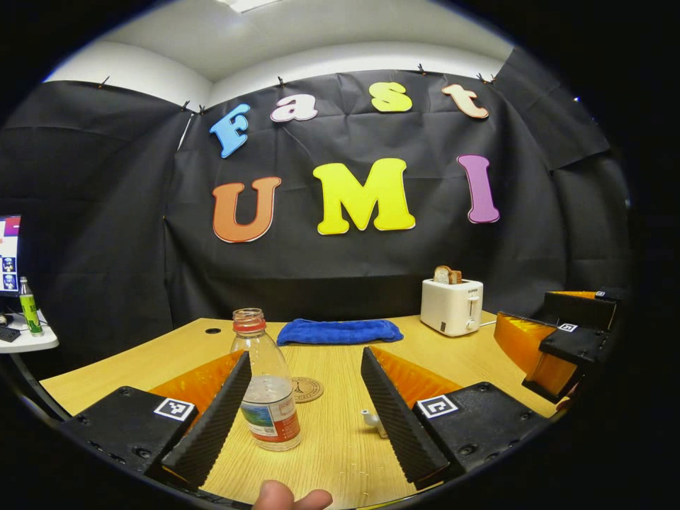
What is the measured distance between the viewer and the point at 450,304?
1.616 feet

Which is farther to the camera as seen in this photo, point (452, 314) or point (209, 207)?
point (209, 207)

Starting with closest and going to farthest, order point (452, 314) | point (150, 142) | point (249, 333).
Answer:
1. point (249, 333)
2. point (452, 314)
3. point (150, 142)

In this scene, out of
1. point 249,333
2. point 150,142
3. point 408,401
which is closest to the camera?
point 408,401

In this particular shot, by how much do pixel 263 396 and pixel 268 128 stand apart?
1018mm

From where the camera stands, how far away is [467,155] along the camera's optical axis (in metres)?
0.724

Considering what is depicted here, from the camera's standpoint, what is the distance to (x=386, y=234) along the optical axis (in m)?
0.722

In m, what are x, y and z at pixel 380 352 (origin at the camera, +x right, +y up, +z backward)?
(0.029, -0.073, -0.136)

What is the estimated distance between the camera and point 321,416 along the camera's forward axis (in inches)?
9.25

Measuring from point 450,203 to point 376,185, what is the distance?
0.918 feet

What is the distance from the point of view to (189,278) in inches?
29.66

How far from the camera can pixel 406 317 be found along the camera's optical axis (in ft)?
2.309

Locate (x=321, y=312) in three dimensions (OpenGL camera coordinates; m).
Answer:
(-0.056, -0.214, -0.714)

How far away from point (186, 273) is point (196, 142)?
70.2cm

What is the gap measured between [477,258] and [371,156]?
0.559m

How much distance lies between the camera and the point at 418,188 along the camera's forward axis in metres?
0.738

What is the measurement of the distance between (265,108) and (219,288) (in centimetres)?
93.5

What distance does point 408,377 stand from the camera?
0.102m

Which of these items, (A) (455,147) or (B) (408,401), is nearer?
(B) (408,401)

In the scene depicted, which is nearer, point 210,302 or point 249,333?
point 249,333

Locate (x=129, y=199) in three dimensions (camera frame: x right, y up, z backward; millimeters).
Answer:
(-796, 258, -565)

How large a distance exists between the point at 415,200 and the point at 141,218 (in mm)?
1038

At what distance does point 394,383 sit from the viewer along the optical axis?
0.098 m
